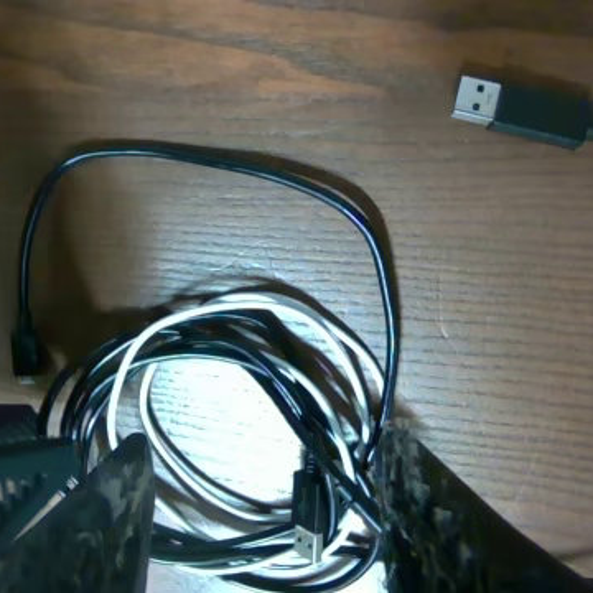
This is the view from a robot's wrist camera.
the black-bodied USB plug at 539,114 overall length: 4.0 centimeters
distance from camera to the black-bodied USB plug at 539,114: 16.3 centimeters
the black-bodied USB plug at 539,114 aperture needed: 1.4 centimeters
